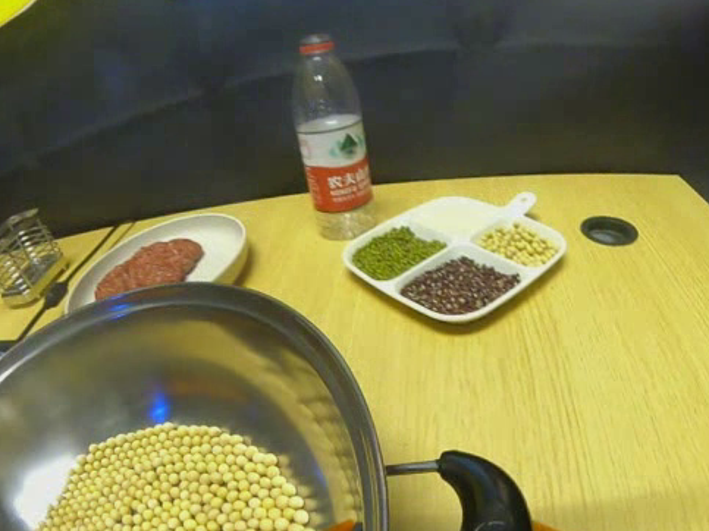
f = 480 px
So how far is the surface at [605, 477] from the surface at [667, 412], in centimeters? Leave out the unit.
6
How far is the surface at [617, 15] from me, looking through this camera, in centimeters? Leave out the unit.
39
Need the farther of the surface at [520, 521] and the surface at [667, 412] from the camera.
surface at [667, 412]
